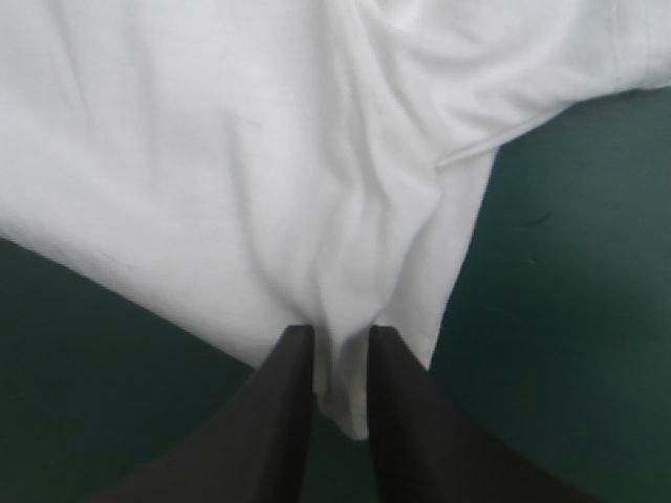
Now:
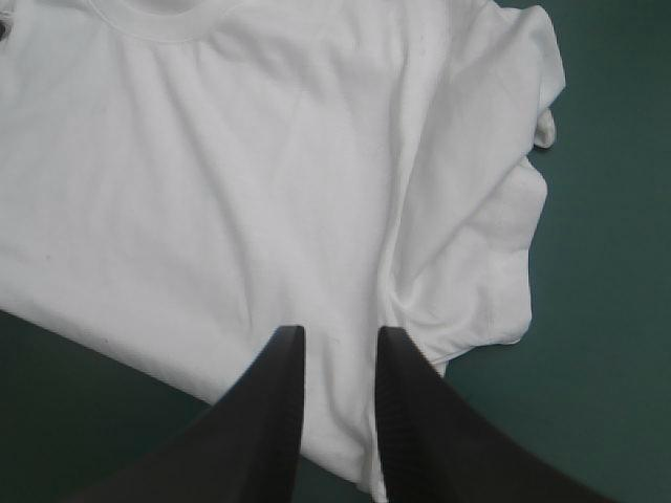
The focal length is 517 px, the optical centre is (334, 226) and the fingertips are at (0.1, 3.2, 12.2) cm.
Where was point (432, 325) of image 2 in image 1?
[468, 57]
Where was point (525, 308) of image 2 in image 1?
out of view
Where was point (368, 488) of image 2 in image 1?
[329, 412]
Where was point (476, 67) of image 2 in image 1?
out of view
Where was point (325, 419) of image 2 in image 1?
[244, 282]
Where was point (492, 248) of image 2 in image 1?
out of view
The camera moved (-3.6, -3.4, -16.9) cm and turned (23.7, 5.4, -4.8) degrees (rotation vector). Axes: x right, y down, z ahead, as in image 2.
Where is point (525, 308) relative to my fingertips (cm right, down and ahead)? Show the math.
In image 1: out of view, so can't triangulate
Depth ≈ 29.3 cm
Right of the camera = (x - centre x) · depth / focal length = (525 - 334) · 29.3 / 517 = 10.8 cm
Down from the camera = (y - centre y) · depth / focal length = (308 - 226) · 29.3 / 517 = 4.6 cm
From the fingertips = (right, down, depth) - fingertips = (10.8, 4.6, 29.3) - (0.1, 3.2, 12.2) = (10.7, 1.4, 17.1) cm
Between the fingers? no
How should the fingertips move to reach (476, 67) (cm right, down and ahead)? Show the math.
In image 1: out of view, so can't triangulate
Depth ≈ 33.5 cm
Right of the camera = (x - centre x) · depth / focal length = (476 - 334) · 33.5 / 517 = 9.2 cm
Down from the camera = (y - centre y) · depth / focal length = (67 - 226) · 33.5 / 517 = -10.3 cm
From the fingertips = (right, down, depth) - fingertips = (9.2, -10.3, 33.5) - (0.1, 3.2, 12.2) = (9.1, -13.5, 21.3) cm
Between the fingers? no
